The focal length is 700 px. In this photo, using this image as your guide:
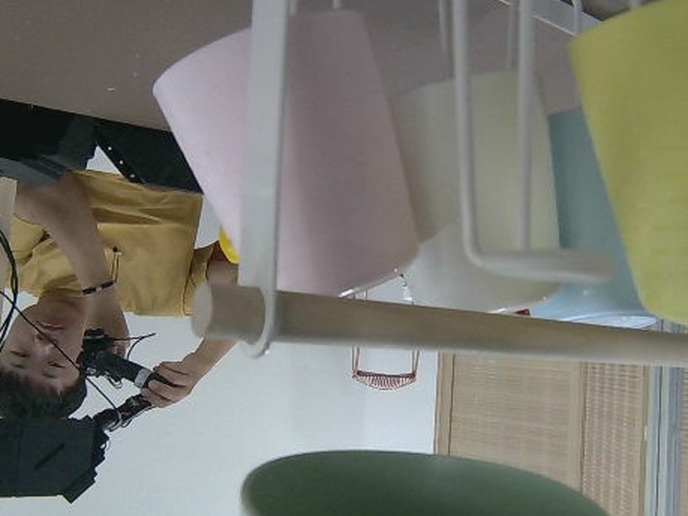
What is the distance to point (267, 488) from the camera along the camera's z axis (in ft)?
0.53

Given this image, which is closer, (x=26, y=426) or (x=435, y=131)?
(x=435, y=131)

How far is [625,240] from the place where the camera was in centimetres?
20.4

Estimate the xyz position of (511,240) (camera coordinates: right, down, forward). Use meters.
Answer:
(0.058, -0.006, 0.239)

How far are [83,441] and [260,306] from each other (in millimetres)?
1090

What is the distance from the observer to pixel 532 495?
0.17 metres

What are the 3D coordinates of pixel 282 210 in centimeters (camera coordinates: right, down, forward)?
(-1.8, -1.4, 20.9)

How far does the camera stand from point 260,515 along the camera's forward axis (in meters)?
0.15

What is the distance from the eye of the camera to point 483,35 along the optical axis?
0.39m

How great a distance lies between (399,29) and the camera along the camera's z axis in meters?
0.39

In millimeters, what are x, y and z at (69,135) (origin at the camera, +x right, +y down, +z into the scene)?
(-238, -106, 613)

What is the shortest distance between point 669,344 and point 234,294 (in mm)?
188

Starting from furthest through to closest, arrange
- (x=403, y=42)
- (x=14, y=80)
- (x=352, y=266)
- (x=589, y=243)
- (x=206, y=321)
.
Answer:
(x=14, y=80), (x=403, y=42), (x=589, y=243), (x=352, y=266), (x=206, y=321)

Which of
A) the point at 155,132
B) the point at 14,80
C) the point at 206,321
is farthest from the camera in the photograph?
the point at 155,132

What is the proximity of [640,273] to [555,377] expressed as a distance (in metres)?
1.47

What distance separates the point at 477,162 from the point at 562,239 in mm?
60

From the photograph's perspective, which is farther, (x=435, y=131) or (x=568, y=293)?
(x=568, y=293)

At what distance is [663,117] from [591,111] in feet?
0.07

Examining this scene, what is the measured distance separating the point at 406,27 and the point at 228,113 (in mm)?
210

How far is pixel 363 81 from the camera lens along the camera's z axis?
21.7cm

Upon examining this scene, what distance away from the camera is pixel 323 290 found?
21.4cm

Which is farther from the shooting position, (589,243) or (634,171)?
(589,243)

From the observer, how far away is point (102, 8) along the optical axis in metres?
0.39
